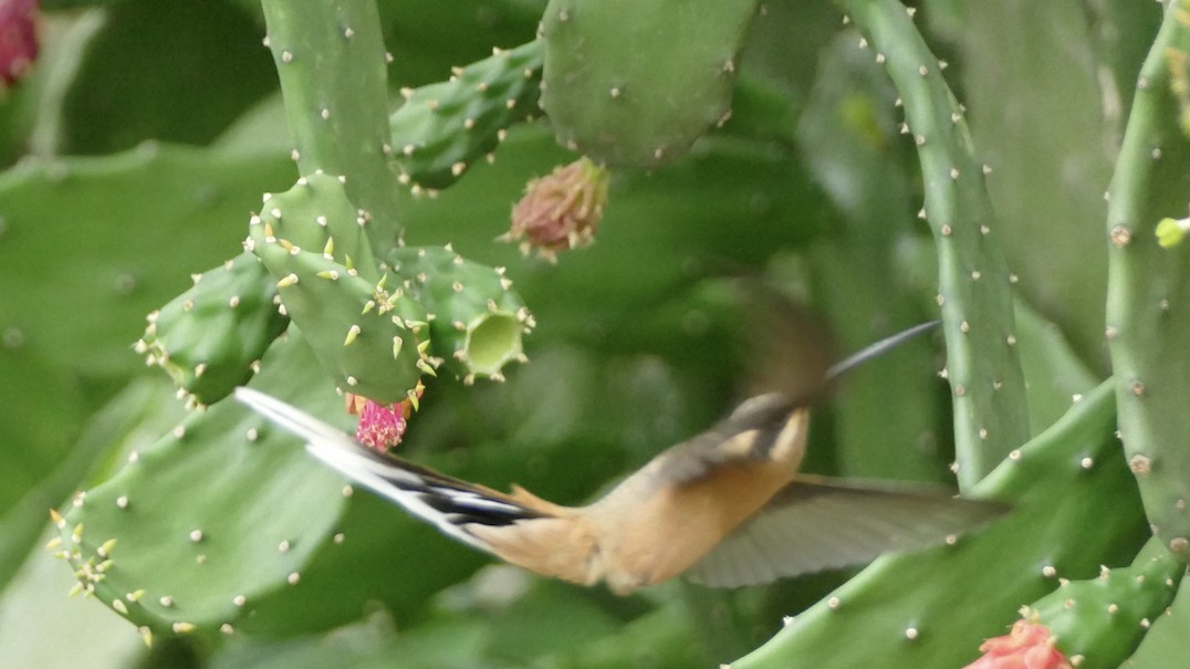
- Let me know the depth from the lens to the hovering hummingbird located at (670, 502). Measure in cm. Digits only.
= 38.7
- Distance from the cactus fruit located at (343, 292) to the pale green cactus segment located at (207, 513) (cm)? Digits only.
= 10.4
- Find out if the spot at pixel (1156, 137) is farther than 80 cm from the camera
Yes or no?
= No
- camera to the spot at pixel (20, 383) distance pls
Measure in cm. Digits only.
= 54.2
